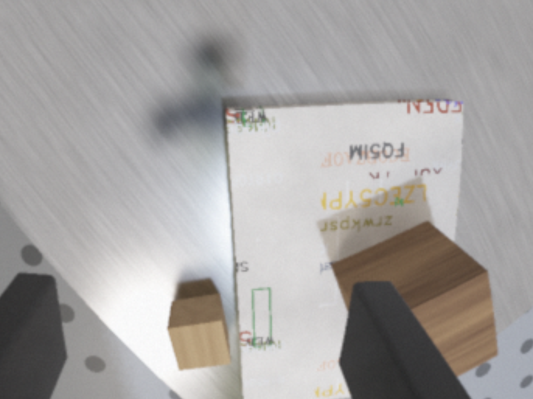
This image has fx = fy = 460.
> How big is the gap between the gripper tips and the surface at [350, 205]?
0.136 metres
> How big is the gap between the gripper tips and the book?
0.131 metres
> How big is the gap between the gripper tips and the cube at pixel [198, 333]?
0.125 metres
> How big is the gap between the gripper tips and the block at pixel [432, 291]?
0.113 metres
